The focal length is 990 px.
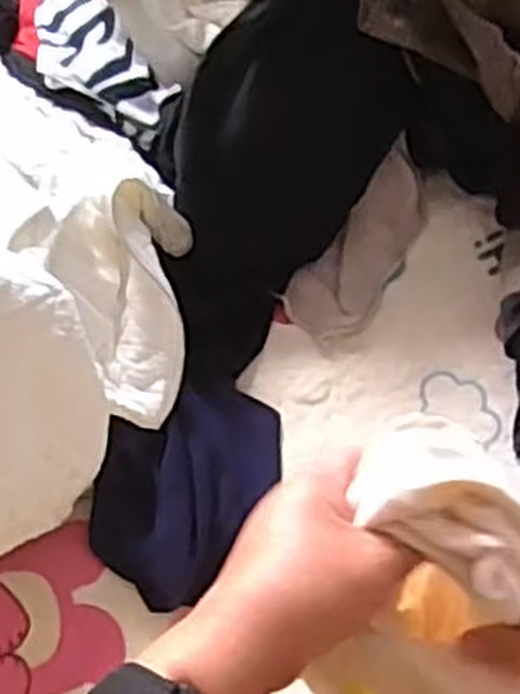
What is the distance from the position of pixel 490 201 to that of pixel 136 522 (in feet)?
1.690

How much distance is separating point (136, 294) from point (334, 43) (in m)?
0.301

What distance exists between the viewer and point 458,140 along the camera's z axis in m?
1.052

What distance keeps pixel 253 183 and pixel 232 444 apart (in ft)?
0.846

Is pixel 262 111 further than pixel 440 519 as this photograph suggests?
Yes

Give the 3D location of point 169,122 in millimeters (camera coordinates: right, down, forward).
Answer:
(-86, -211, 977)

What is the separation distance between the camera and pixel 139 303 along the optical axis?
3.043 feet

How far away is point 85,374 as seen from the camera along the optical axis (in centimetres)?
84.1

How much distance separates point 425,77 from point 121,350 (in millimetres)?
402

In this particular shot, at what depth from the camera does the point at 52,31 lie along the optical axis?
3.179 ft

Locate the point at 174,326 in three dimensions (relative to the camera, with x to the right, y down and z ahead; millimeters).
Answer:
(-79, -17, 917)

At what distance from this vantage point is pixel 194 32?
3.310 feet

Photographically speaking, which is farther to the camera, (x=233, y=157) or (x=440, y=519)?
(x=233, y=157)

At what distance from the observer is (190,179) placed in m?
0.974

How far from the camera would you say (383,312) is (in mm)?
1063

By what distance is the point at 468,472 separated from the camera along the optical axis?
42.7 cm

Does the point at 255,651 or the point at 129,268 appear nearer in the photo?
the point at 255,651

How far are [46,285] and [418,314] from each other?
421mm

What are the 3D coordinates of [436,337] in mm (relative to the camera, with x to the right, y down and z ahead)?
(184, -7, 1050)

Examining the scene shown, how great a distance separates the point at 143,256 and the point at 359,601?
1.794 ft

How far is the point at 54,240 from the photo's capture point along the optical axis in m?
0.862
